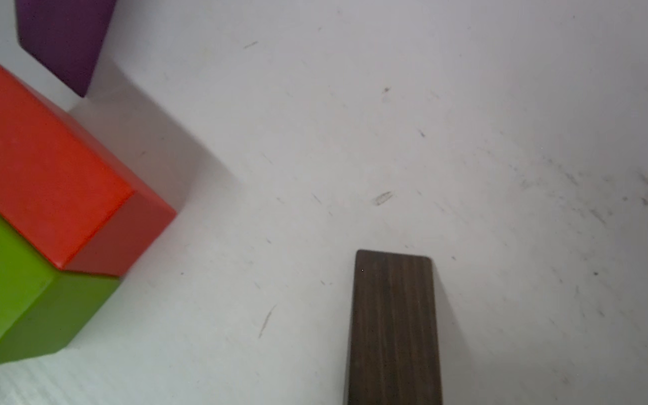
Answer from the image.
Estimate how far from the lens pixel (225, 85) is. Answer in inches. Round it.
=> Roughly 6 in.
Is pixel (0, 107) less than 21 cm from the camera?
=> Yes.
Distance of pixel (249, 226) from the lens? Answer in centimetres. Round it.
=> Roughly 13 cm.
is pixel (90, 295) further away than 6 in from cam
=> No.
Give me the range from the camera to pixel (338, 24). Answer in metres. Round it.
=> Roughly 0.15 m.
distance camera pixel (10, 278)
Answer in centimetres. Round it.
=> Roughly 10 cm.
